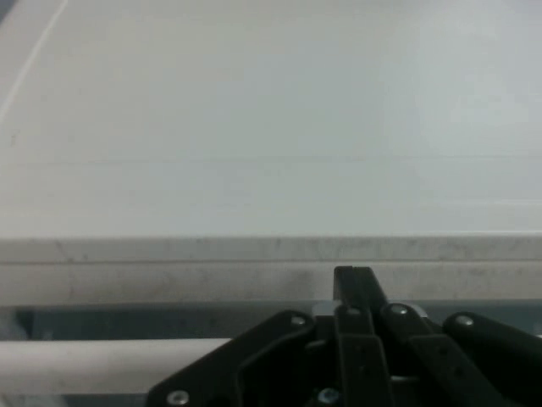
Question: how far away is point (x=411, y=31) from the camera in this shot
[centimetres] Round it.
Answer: 32 centimetres.

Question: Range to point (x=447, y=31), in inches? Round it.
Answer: 12 inches.

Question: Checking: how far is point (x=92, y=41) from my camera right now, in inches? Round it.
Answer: 12 inches.

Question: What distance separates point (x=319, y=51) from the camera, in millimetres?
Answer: 301 millimetres.

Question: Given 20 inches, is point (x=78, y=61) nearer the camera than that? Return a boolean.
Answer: True

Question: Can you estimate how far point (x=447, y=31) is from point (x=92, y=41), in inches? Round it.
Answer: 8 inches.

